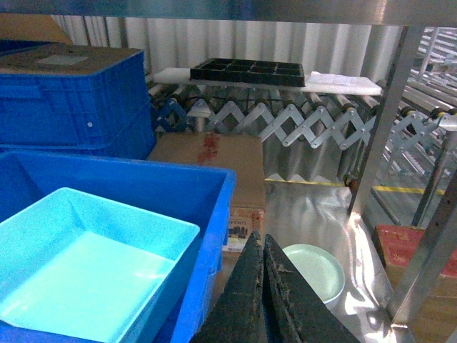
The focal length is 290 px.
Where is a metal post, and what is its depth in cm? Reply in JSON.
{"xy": [383, 108], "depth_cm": 79.6}
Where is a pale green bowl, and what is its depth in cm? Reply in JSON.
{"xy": [313, 269], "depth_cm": 79.3}
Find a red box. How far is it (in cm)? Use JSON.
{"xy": [404, 242], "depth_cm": 97.0}
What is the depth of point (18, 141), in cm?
66.0
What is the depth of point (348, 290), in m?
0.746
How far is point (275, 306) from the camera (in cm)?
7.6
